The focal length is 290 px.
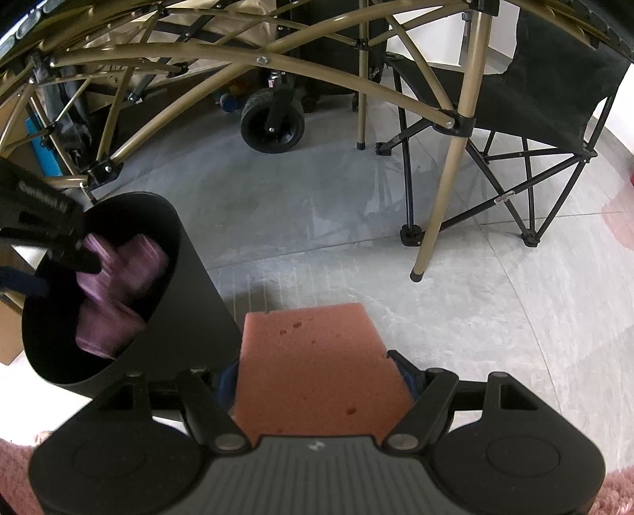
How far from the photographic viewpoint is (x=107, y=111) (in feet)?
1.988

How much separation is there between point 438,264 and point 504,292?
0.490 ft

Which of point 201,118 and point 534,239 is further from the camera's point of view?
point 201,118

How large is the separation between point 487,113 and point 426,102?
118 millimetres

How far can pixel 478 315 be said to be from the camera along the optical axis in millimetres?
474

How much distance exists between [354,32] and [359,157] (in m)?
0.377

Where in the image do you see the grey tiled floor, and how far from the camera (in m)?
(356, 246), 0.563 m

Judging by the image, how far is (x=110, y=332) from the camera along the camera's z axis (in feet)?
0.706

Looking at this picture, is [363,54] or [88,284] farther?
[363,54]

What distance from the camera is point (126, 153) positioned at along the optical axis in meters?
0.237

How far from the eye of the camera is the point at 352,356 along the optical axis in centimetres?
11.8

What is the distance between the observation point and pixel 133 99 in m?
0.541

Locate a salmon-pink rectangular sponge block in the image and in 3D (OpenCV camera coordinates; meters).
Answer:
[317, 368], at (-0.001, 0.032, 0.111)

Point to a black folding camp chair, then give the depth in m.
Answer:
(527, 87), 0.410 m

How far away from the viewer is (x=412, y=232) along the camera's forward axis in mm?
551

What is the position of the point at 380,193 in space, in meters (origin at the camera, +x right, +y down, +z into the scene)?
(0.140, -0.208, 0.641)

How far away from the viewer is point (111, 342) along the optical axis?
0.214 metres

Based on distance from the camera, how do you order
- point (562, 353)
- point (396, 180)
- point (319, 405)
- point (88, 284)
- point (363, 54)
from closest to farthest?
1. point (319, 405)
2. point (88, 284)
3. point (562, 353)
4. point (363, 54)
5. point (396, 180)

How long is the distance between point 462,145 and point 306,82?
646mm

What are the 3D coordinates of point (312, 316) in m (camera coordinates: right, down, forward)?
(-0.003, 0.016, 0.146)
